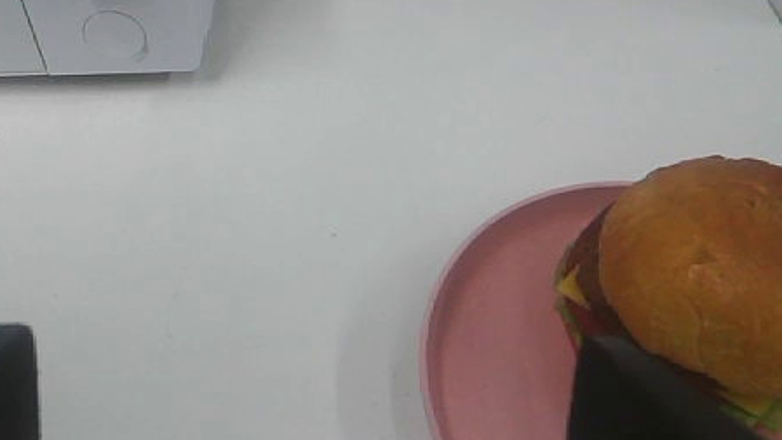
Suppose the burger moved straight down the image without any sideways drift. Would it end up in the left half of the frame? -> no
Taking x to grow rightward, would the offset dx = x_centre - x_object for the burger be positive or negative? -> negative
